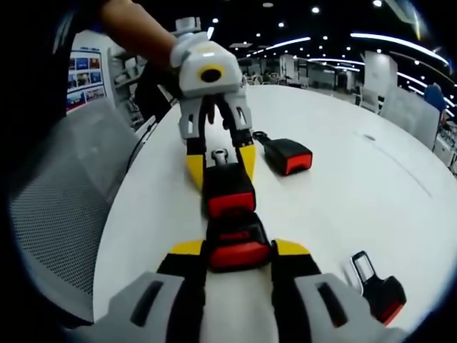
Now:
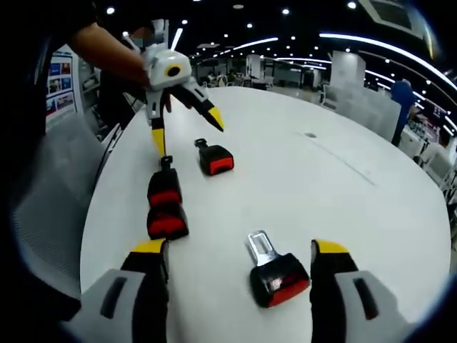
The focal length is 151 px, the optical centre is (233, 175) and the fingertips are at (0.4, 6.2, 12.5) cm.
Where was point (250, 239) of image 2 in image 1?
[351, 261]
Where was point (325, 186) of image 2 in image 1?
[397, 195]
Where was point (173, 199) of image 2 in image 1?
[246, 206]
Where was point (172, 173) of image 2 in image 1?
[236, 169]
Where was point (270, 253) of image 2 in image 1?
[372, 277]
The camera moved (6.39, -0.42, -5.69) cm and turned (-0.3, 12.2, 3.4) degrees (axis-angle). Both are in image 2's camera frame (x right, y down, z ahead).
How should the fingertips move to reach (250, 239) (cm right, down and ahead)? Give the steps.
Same point in image 1: (351, 261)
Lens distortion: too large to triangulate
Depth by eye: about 15.9 cm
Right of the camera: about 1.9 cm
Down from the camera: about 7.2 cm
Offset = (right, down, depth) - fingertips = (1.9, 7.2, 15.9) - (0.4, 6.2, 12.5) = (1.5, 1.0, 3.4) cm
Between the fingers? no
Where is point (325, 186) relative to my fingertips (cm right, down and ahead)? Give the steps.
Same point in image 1: (397, 195)
Lens distortion: too large to triangulate
Depth by eye: about 23.3 cm
Right of the camera: about 16.3 cm
Down from the camera: about 2.1 cm
Offset = (right, down, depth) - fingertips = (16.3, 2.1, 23.3) - (0.4, 6.2, 12.5) = (15.9, -4.1, 10.8) cm
Between the fingers? no
